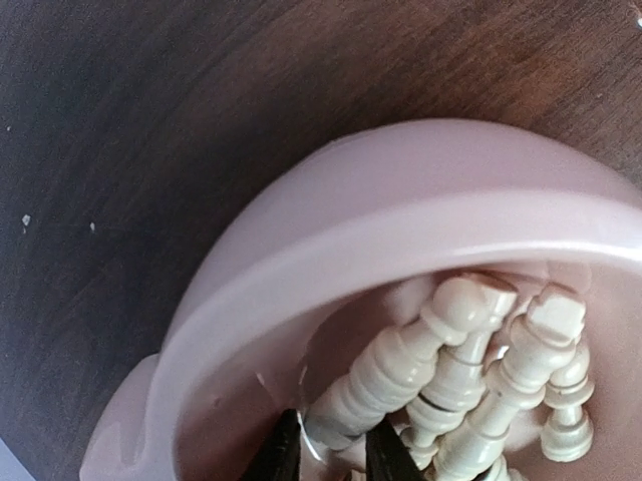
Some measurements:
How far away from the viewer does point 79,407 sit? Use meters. Somewhere near 0.144 m.
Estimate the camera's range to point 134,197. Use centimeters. It's roughly 10.0 cm from the lens.
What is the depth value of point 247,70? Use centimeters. It's roughly 8.4 cm from the lens.
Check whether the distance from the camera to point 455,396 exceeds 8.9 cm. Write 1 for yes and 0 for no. 0
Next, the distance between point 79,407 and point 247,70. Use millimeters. Around 196 mm, point to point.
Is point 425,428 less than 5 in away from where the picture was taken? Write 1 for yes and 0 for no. 1
